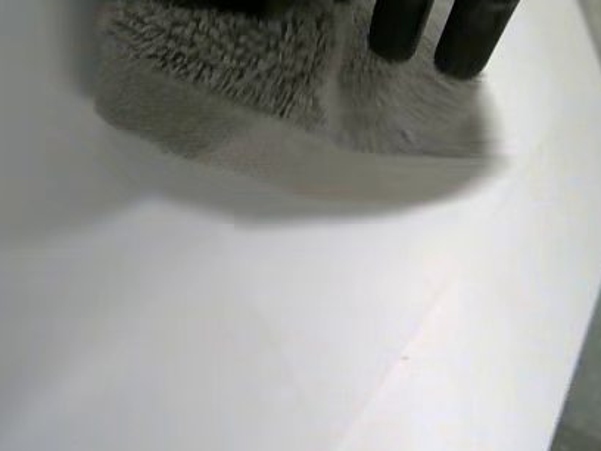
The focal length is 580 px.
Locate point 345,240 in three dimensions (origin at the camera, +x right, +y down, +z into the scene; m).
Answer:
(0.017, 0.006, 0.230)

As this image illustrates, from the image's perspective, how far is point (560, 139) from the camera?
0.45 m

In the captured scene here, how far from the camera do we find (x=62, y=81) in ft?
0.48

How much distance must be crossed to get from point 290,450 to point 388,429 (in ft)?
0.19

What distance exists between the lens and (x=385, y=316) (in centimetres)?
24.4

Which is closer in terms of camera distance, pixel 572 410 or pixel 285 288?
pixel 285 288

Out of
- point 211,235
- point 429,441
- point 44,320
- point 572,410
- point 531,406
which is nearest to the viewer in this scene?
point 44,320

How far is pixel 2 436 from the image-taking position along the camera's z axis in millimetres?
126

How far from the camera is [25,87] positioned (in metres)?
0.14

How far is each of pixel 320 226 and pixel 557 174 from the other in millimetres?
275

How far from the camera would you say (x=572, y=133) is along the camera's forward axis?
47.5 centimetres

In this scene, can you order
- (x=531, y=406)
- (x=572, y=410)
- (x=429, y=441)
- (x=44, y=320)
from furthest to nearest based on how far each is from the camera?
(x=572, y=410) > (x=531, y=406) > (x=429, y=441) > (x=44, y=320)

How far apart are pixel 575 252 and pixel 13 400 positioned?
1.339 ft

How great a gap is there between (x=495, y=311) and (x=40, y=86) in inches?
10.34

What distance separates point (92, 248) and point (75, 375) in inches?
1.27

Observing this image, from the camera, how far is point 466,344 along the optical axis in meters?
0.29

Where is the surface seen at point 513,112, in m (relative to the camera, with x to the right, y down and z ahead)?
(0.133, -0.072, 0.380)

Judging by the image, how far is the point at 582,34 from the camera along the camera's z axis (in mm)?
568

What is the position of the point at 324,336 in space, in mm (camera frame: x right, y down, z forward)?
(8, 40, 214)

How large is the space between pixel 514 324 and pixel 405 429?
12.6cm

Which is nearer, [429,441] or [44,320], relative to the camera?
[44,320]

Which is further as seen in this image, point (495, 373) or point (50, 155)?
point (495, 373)

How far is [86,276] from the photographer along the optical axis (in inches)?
5.75
